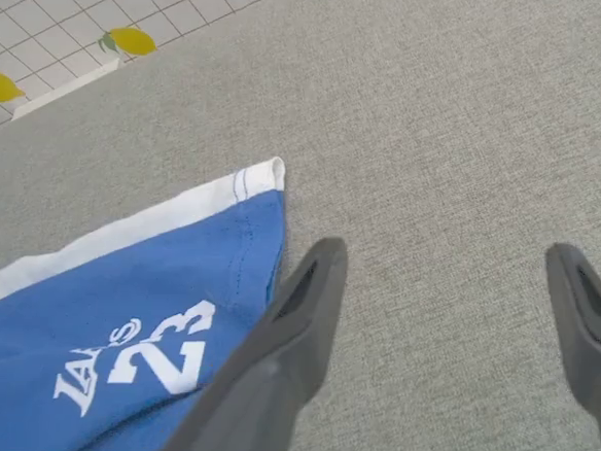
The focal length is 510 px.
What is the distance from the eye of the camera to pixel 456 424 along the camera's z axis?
0.507ft

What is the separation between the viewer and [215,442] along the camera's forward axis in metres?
0.069

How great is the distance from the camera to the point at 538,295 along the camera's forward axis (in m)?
0.160

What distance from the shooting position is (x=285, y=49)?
307 millimetres

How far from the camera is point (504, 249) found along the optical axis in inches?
6.80

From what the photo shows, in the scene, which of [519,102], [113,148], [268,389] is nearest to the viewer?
[268,389]

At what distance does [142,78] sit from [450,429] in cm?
31.2

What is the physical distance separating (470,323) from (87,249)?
19.1 cm

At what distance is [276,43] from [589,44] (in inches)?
7.22

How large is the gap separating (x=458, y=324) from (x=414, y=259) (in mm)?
31

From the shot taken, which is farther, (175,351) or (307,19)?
(307,19)

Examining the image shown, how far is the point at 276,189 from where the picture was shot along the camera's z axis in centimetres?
23.6

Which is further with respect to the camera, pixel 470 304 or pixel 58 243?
pixel 58 243

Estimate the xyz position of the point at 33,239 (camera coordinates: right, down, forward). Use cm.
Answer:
(-13.7, 0.7, 30.8)

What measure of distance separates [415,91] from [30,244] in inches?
8.59

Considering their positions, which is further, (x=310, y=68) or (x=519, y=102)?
(x=310, y=68)

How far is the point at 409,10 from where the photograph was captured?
0.275 m

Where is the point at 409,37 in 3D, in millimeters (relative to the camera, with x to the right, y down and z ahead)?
(56, -99, 260)

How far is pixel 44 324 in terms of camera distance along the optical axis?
9.96 inches

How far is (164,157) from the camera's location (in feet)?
0.972

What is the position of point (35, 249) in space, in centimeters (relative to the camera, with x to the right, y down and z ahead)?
(-13.4, 1.2, 30.2)

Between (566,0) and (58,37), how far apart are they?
0.864m

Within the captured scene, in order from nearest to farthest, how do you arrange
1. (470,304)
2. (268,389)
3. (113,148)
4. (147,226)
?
1. (268,389)
2. (470,304)
3. (147,226)
4. (113,148)
